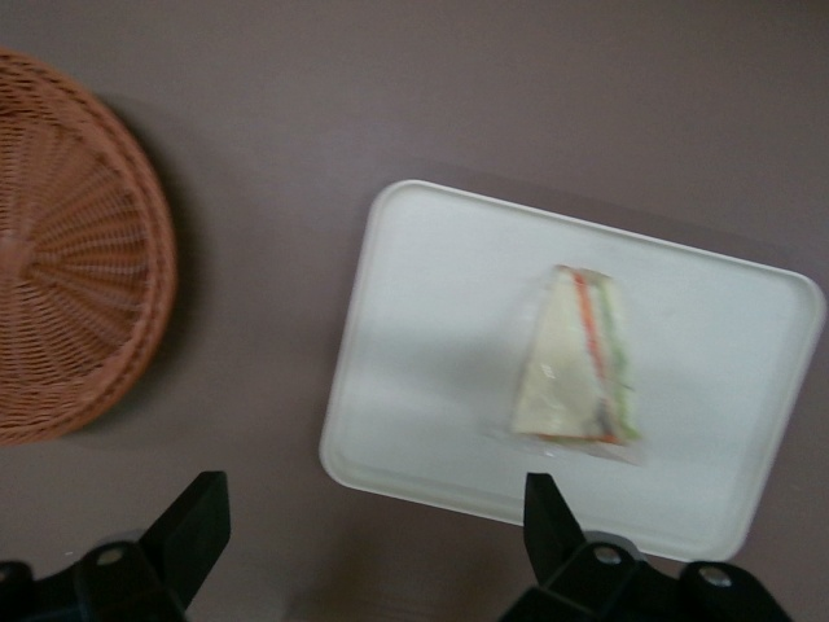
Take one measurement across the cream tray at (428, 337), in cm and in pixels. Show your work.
Real span ≈ 38.2 cm
Edge pixels: (345, 324), (784, 431)
Span in the image = √((784 - 345)² + (431 - 324)²) = 452 px
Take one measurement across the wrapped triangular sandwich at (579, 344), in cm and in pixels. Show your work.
Real span ≈ 14.5 cm
Edge pixels: (575, 440), (583, 270)
Span in the image = √((583 - 575)² + (440 - 270)²) = 170 px
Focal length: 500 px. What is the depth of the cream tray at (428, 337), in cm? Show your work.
Distance = focal length · real span / span in the image = 500 · 38.2 / 452 = 42.3 cm
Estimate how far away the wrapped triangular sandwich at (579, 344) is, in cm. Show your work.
Distance = focal length · real span / span in the image = 500 · 14.5 / 170 = 42.6 cm
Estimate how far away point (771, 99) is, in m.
0.391
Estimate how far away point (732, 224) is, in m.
0.404
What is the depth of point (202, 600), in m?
0.461
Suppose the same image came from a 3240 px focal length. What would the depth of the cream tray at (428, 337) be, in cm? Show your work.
Distance = focal length · real span / span in the image = 3240 · 38.2 / 452 = 273.8 cm
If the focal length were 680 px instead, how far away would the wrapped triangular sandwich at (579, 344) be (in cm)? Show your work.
Distance = focal length · real span / span in the image = 680 · 14.5 / 170 = 58.0 cm
